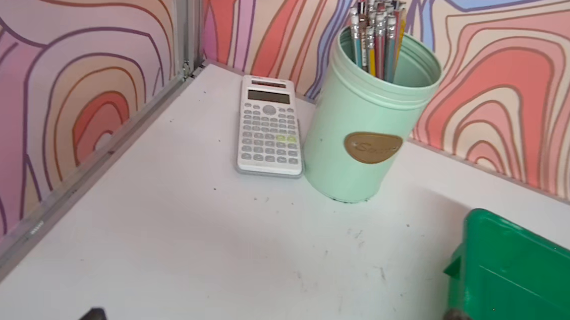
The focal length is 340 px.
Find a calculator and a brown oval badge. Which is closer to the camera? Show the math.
Calculator: pixel (270, 125), depth ≈ 43.4 cm
Brown oval badge: pixel (373, 149), depth ≈ 33.3 cm
Comparison: 33.3 < 43.4
Closer to the camera: brown oval badge
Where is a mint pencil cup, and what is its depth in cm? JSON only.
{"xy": [341, 174], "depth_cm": 36.4}
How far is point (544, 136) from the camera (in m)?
0.453
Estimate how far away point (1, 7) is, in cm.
26.9
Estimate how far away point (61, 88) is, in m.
0.353
